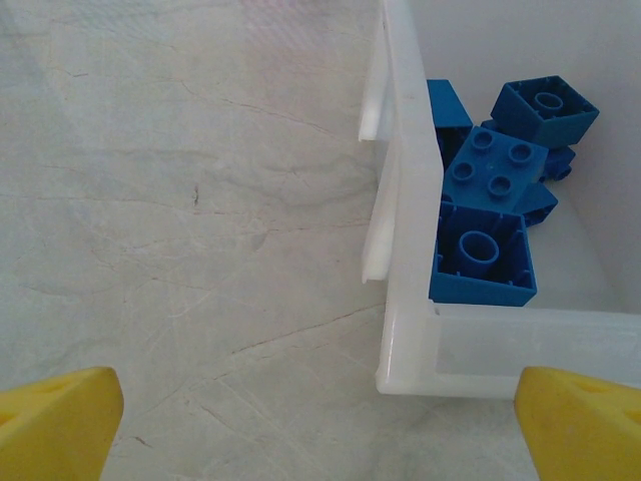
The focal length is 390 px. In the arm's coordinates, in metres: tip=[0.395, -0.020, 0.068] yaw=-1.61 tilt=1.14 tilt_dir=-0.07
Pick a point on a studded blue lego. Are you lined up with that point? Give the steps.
Studded blue lego: at (542, 110)
Going straight down, the gripper lands at: (307, 440)
Offset right in the image ≈ 0.106 m
Offset up in the image ≈ 0.130 m
Image right, in the arm's axes = (cos(yaw), sin(yaw)) = (cos(-1.61), sin(-1.61)) = (-0.039, -0.999)
Image up, in the arm's axes = (-sin(yaw), cos(yaw)) = (0.999, -0.039)
Move = offset right * image right + offset up * image up = 0.106 * (-0.039, -0.999) + 0.130 * (0.999, -0.039) = (0.126, -0.111) m
Goal = tip + move = (0.395, -0.020) + (0.126, -0.111) = (0.521, -0.131) m
Distance to move = sqrt(0.126^2 + (-0.111)^2) = 0.168 m
Lined up (within 0.02 m)? 0.168 >= 0.02, so no
